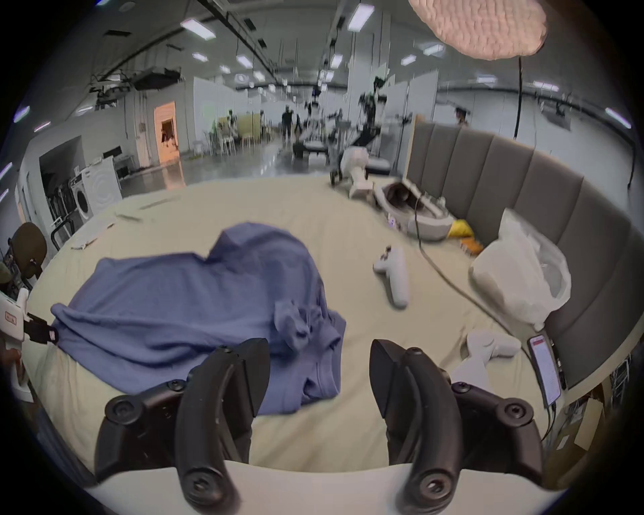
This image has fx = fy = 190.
Question: please estimate depth for the point at x=242, y=268
Give it in centimeters. Digits only.
Answer: 33.6

Question: distance camera the point at x=235, y=318
Give it in centimeters. Digits only.
Answer: 26.1

Question: Measure how far the point at x=242, y=268 and the point at x=320, y=187 are from each other. Give it in centimeters. Digits only.
Answer: 51.7

Question: Distance of the point at x=317, y=161 relative to the point at x=235, y=318? Give it in centimeters. Digits only.
Answer: 334.2

